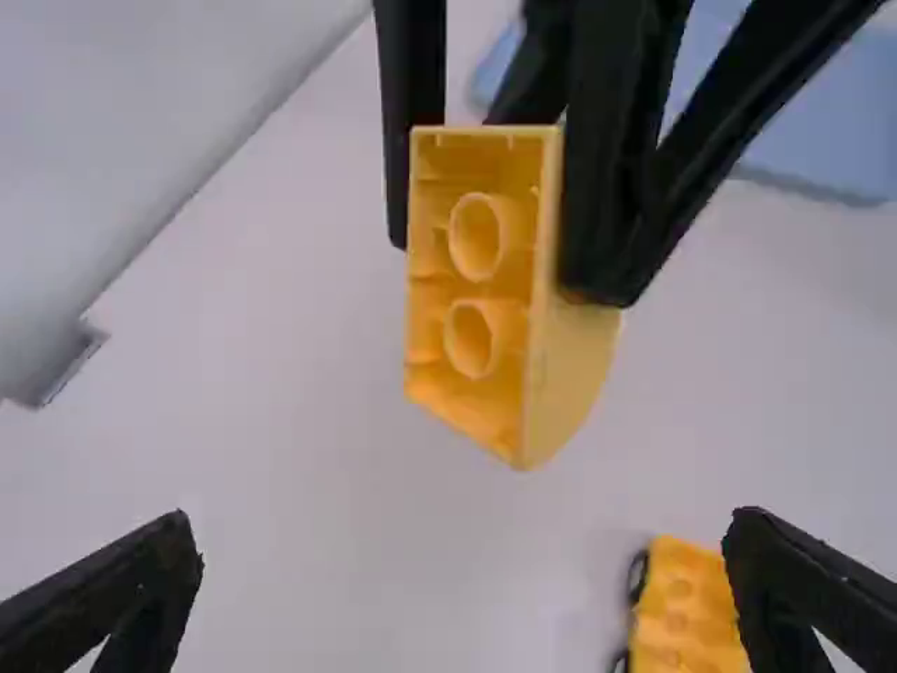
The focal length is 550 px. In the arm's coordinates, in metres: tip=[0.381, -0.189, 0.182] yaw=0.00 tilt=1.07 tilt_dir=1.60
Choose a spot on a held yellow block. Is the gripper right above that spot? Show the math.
Held yellow block: at (477, 289)
Spot straight below the gripper: (493, 661)
Gap right in the picture ≈ 0.005 m (as if seen from straight overhead; perspective puts the point's pixel left of the landing spot)
Gap up in the picture ≈ 0.028 m
Picture right, in the arm's axes = (cos(yaw), sin(yaw)) = (cos(0.00), sin(0.00)) = (1.000, 0.000)
Picture up, in the arm's axes = (-sin(yaw), cos(yaw)) = (0.000, 1.000)
Move = gap right · picture right + gap up · picture up = 0.005 · (1.000, 0.000) + 0.028 · (0.000, 1.000) = (0.005, 0.028) m
Goal = tip + move = (0.381, -0.189) + (0.005, 0.028) = (0.386, -0.161) m
Length of the move = √(0.005² + 0.028²) = 0.028 m
Lined up (within 0.02 m)? 0.028 ≥ 0.02, so no
